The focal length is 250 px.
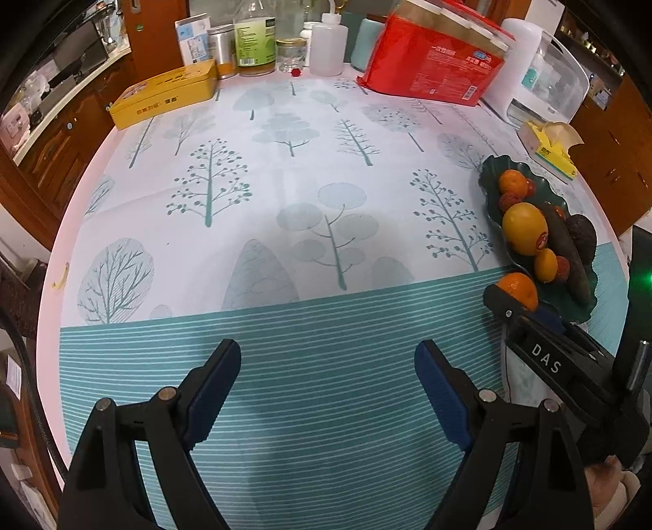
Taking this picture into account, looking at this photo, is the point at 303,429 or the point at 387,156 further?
the point at 387,156

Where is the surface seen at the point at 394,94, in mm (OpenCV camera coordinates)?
(118, -306, 329)

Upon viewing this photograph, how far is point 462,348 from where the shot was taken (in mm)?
170

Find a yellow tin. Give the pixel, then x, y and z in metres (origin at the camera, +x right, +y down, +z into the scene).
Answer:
[163, 94], at (-0.247, -0.280, 0.248)

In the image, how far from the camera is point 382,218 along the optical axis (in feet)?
0.694

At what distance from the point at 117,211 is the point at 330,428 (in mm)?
283

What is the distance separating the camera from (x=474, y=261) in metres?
0.205

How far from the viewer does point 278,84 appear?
316mm

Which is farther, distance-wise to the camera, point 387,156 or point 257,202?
point 387,156

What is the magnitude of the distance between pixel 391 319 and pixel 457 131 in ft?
1.101

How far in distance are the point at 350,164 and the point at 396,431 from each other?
0.241m

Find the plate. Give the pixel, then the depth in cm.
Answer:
(489, 192), 22.3 cm

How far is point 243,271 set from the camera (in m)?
0.179

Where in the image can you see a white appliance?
(542, 78)

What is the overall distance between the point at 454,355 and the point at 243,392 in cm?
15.5

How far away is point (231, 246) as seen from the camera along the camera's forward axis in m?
0.187

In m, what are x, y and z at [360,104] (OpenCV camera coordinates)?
(0.052, -0.251, 0.301)

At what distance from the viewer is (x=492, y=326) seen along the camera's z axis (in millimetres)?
180

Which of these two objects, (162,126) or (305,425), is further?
(162,126)

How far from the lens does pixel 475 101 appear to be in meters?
0.363
